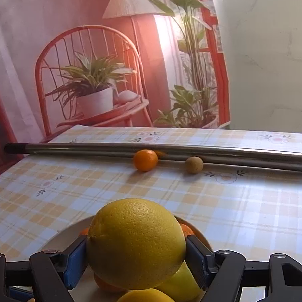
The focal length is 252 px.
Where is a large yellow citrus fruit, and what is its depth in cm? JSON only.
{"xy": [136, 242], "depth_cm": 10.9}
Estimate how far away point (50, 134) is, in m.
0.819
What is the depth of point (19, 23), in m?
0.612
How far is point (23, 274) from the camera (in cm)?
8.1
